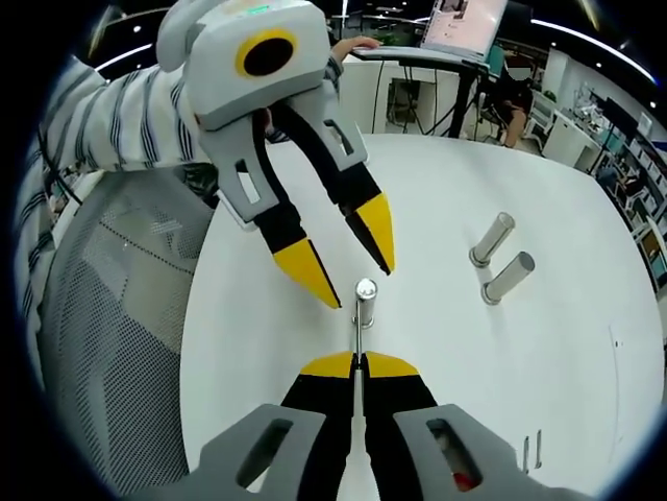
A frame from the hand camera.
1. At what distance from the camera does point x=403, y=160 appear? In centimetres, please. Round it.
Approximately 32 centimetres
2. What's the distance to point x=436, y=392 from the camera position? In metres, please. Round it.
Approximately 0.14 metres
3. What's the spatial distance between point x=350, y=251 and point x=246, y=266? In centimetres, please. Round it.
Approximately 11 centimetres
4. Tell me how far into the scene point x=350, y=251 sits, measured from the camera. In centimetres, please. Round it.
Approximately 22 centimetres
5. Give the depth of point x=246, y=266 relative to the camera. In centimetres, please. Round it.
Approximately 22 centimetres
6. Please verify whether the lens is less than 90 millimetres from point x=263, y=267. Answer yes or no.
No
